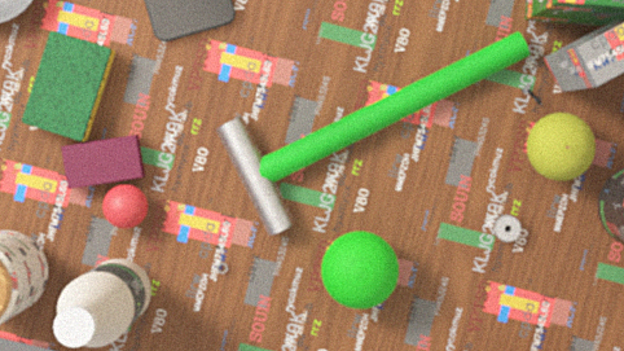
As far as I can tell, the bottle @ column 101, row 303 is 1.13 m from the camera.
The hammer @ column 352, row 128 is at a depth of 1.27 m.
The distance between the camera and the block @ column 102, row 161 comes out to 1.28 m.
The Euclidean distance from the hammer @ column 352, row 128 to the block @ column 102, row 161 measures 0.23 m.
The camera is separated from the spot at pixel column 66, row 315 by 1.07 m.
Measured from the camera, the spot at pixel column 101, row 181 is 1.28 m away.
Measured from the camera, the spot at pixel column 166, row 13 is 1.29 m away.
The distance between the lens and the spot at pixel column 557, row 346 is 1.30 m.
